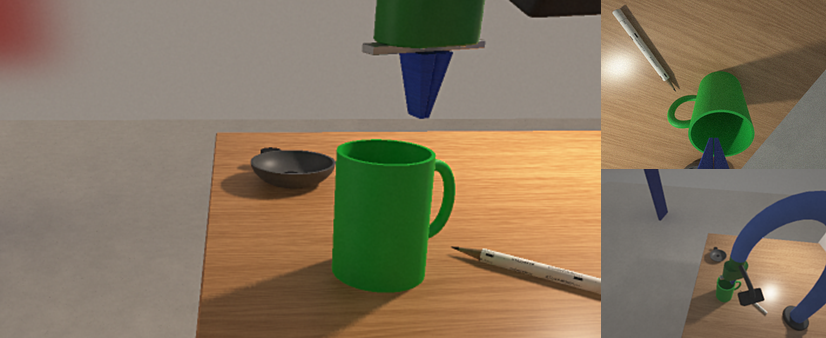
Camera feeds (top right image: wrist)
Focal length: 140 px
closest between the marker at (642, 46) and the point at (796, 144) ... marker at (642, 46)
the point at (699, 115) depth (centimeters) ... 14.7
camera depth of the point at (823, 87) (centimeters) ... 121.6
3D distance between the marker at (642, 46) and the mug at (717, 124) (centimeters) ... 16.4
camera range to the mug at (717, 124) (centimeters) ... 22.3
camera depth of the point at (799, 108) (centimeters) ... 133.0
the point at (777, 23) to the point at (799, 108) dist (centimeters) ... 138.6
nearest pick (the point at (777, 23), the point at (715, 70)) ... point at (777, 23)
